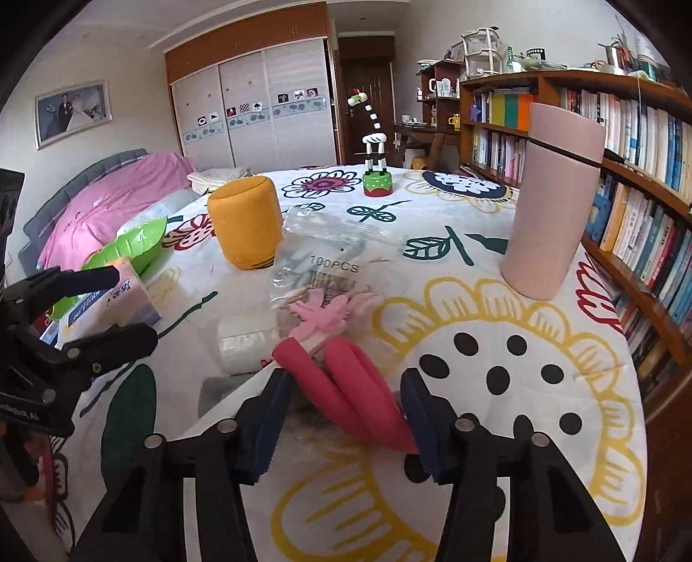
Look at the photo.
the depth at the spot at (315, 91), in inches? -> 101.0 in
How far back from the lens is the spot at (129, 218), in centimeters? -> 115.5 cm
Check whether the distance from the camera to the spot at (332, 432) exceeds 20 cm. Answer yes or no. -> no
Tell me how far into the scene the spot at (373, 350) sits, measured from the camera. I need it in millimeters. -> 173 mm
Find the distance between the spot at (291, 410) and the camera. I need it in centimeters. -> 14.4 cm
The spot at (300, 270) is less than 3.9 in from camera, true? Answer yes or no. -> no
